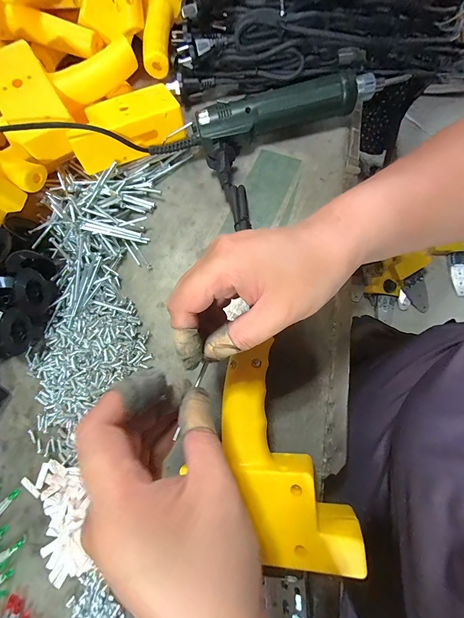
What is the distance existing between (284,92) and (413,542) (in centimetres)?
42.0

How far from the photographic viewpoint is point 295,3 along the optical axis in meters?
0.32

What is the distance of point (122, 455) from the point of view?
126 millimetres

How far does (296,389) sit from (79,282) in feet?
0.82

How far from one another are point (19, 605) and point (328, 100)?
22.36 inches

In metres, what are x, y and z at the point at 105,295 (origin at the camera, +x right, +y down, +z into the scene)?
(-0.138, -0.015, 0.308)

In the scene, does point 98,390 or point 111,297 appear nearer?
point 98,390

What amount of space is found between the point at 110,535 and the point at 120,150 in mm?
346

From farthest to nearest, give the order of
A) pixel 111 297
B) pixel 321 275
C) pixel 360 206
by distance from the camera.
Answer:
pixel 111 297 → pixel 360 206 → pixel 321 275

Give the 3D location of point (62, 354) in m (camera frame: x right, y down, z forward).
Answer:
(-0.175, 0.046, 0.291)

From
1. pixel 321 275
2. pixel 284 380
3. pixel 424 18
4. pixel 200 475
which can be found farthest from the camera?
pixel 424 18

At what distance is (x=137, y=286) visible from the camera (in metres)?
0.31

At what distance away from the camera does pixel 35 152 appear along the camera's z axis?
1.018 ft

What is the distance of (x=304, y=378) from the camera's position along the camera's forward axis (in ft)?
0.88

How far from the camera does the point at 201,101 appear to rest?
0.37m

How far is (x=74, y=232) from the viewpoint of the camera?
1.016 feet

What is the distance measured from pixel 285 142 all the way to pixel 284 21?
0.12m

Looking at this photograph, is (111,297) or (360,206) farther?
(111,297)

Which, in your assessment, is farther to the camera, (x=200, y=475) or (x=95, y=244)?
(x=95, y=244)

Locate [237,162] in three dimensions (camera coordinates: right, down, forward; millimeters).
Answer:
(6, -179, 345)

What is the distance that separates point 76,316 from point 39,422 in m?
0.11

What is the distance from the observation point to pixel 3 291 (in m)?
0.30

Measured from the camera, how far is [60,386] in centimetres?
27.8
